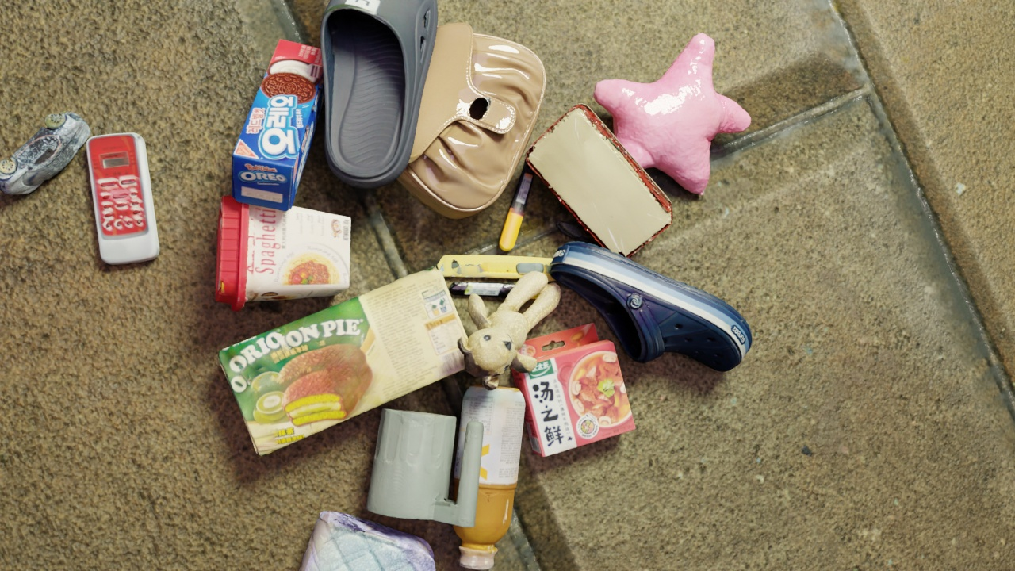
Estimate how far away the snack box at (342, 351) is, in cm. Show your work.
Edge pixels: (238, 404), (458, 315)
True span ≈ 24.9 cm
Apparent span = sqrt((458 - 238)^2 + (404 - 315)^2) = 237 px
Focal length ≈ 730 px
Depth = focal length * true span / apparent span = 730 * 24.9 / 237 = 76.7 cm
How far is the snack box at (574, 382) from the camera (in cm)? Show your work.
Edge pixels: (555, 332), (586, 444)
True span ≈ 13.0 cm
Apparent span = sqrt((586 - 555)^2 + (444 - 332)^2) = 116 px
Depth = focal length * true span / apparent span = 730 * 13.0 / 116 = 81.8 cm
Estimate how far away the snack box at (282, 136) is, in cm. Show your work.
Edge pixels: (302, 44), (255, 205)
True span ≈ 16.8 cm
Apparent span = sqrt((302 - 255)^2 + (205 - 44)^2) = 168 px
Depth = focal length * true span / apparent span = 730 * 16.8 / 168 = 73.0 cm
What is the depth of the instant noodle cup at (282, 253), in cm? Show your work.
Edge pixels: (216, 253), (350, 252)
True span ≈ 13.6 cm
Apparent span = sqrt((350 - 216)^2 + (253 - 252)^2) = 134 px
Depth = focal length * true span / apparent span = 730 * 13.6 / 134 = 74.1 cm
